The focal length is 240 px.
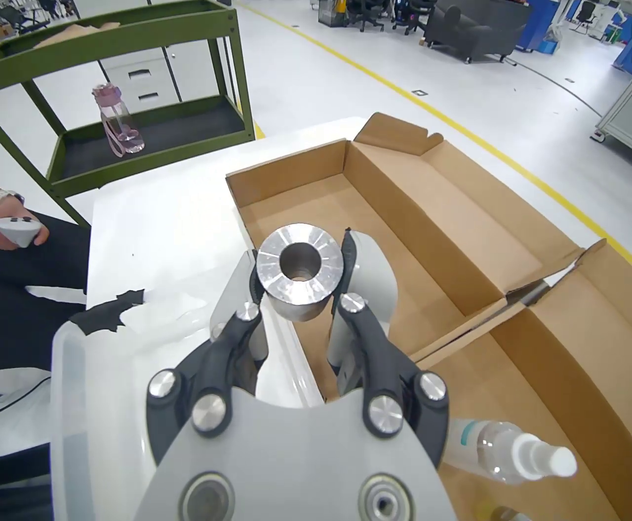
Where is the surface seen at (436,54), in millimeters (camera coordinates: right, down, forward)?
(1495, -2234, 2550)

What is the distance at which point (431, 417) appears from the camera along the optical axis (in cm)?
6.1

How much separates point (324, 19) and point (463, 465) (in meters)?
4.720

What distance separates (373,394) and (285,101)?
2.162 meters

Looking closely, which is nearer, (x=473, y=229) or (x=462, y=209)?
(x=473, y=229)

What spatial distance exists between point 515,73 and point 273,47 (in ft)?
8.829

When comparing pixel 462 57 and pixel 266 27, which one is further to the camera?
pixel 266 27

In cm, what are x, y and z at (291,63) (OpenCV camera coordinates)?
(-16.4, -188.5, 234.2)

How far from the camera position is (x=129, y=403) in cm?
24.2

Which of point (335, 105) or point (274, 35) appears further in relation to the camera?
point (274, 35)

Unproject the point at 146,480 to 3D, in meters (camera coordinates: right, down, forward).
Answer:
(-0.152, 0.222, 0.204)

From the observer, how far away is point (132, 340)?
27.8cm

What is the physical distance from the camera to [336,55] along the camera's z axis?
2.494 m

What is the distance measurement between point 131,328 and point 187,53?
1.891 m

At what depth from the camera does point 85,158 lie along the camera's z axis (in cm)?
78.3

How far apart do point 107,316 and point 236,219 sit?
0.222 metres

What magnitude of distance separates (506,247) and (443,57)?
3.324 m

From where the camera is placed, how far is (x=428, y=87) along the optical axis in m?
1.996

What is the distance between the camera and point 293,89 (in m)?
1.975

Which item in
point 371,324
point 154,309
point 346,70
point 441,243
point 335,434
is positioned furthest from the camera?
point 346,70

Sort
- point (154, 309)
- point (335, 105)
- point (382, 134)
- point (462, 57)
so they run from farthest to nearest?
point (462, 57), point (335, 105), point (382, 134), point (154, 309)

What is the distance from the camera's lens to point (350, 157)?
0.398m

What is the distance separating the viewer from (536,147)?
1469mm
